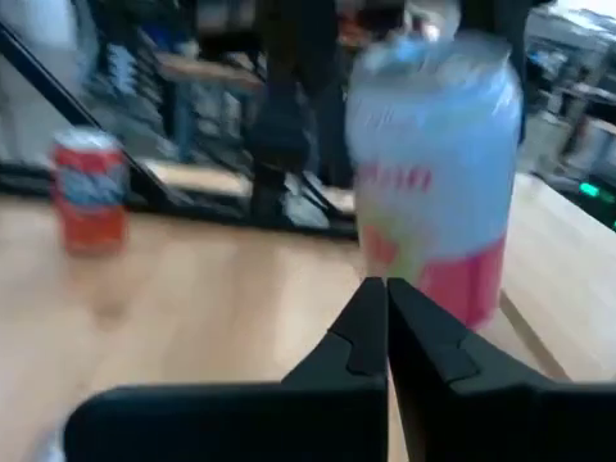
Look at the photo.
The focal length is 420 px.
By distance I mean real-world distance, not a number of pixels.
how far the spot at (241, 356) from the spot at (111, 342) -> approx. 10.9 centimetres
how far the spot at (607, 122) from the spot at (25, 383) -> approx. 370.5 centimetres
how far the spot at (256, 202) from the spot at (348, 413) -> approx. 54.8 centimetres
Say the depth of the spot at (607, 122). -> approx. 294.0 centimetres
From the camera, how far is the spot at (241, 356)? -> approx. 37.3 centimetres
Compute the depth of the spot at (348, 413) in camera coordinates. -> approx. 3.5 centimetres
